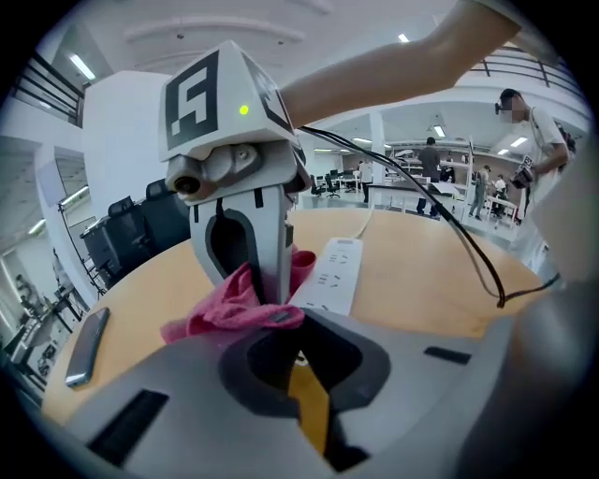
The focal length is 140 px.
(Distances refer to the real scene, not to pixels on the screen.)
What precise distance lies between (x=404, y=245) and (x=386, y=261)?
0.269ft

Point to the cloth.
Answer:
(219, 316)

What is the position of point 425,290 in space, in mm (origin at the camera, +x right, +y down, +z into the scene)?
(172, 67, 147)

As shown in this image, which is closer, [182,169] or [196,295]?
[182,169]

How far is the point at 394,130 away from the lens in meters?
3.890

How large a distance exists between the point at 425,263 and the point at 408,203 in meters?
4.551

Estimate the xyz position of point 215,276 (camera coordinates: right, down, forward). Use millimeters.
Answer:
(-78, 34, 122)

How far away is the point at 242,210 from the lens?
0.113 m

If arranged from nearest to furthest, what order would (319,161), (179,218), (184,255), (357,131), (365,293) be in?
(365,293) < (184,255) < (179,218) < (357,131) < (319,161)

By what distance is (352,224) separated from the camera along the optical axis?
1.283ft

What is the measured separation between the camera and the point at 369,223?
38.4cm

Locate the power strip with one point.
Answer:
(335,272)

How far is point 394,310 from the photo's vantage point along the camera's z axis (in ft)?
0.444

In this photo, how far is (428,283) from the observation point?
0.155m

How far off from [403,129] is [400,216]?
20.805 feet

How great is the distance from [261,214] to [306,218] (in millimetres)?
386

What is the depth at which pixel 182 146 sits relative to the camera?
3.60 inches

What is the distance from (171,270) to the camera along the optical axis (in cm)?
26.0
